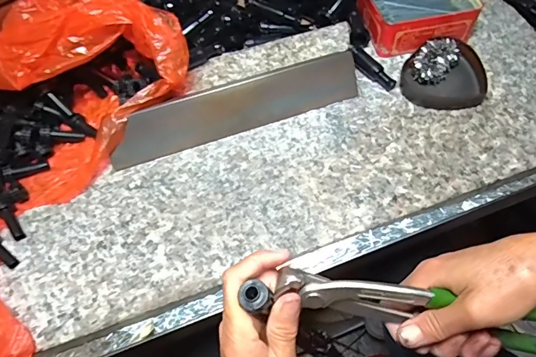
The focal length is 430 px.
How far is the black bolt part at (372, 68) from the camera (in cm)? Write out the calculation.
Edges: (349, 48), (394, 87)
Physical size ≈ 6.8 cm
Apparent size = √((394 − 349)² + (87 − 48)²) = 60 px
Depth = focal length × physical size ÷ apparent size = 430 × 6.8 ÷ 60 = 48.7 cm
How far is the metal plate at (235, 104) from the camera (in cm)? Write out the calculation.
Edges: (115, 148), (355, 73)
Physical size ≈ 26.4 cm
Apparent size = √((355 − 115)² + (148 − 73)²) = 251 px
Depth = focal length × physical size ÷ apparent size = 430 × 26.4 ÷ 251 = 45.2 cm
